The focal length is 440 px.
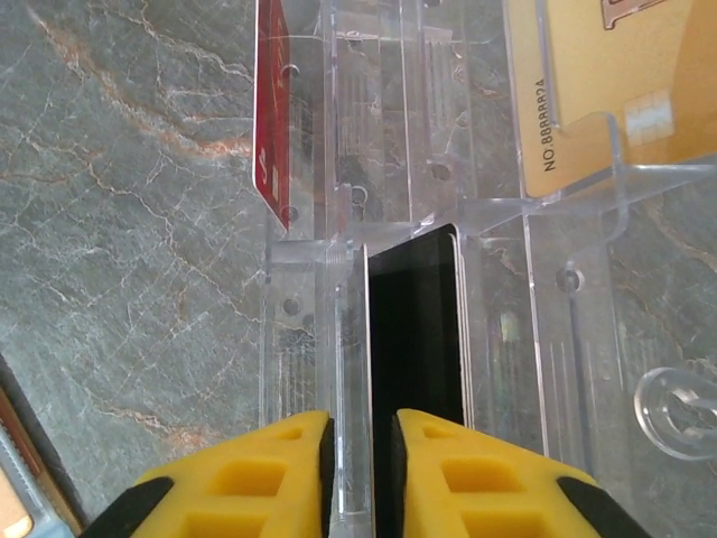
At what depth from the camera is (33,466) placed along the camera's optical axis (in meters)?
0.147

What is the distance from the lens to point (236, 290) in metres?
0.168

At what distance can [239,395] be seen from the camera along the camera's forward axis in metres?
0.162

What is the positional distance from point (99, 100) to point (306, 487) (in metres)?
0.179

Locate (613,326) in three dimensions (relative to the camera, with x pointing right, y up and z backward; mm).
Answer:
(104, -26, -181)

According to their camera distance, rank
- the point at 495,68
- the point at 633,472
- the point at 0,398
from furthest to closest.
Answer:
the point at 495,68, the point at 633,472, the point at 0,398

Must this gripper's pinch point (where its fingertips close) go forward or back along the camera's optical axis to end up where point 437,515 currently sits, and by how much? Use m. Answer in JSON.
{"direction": "back", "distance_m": 0.038}

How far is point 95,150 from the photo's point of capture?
17.2 cm

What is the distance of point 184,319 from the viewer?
0.165 meters

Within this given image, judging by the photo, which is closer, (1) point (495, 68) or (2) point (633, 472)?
(2) point (633, 472)

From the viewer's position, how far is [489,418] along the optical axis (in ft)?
0.556

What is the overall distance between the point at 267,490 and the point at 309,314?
0.101 metres

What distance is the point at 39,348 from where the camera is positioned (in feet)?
0.518

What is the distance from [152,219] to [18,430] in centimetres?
8.6

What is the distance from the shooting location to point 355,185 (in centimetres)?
17.9

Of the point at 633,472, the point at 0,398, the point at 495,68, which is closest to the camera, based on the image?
the point at 0,398

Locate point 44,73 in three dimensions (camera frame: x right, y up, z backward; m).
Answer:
(-0.129, 0.077, -0.175)

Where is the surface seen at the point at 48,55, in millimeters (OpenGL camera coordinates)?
(-128, 85, -176)

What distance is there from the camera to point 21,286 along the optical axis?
0.161 meters

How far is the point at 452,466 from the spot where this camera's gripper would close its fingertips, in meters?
0.028

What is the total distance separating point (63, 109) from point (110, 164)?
0.099 feet

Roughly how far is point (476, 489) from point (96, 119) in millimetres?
188

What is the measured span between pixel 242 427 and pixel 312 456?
101 millimetres

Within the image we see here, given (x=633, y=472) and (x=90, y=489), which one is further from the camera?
(x=633, y=472)

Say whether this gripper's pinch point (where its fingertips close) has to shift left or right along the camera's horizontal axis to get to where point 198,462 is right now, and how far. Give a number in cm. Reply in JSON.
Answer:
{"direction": "left", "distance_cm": 2.6}

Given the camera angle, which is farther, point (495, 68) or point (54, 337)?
point (495, 68)

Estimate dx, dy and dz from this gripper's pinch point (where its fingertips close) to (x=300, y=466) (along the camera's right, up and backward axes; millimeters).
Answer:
(-10, 4, 26)
